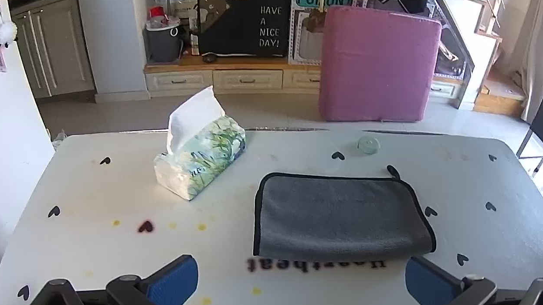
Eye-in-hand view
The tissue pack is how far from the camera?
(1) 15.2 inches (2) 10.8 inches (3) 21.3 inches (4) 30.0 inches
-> (3) 21.3 inches
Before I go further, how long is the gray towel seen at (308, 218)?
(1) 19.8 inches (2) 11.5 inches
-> (2) 11.5 inches
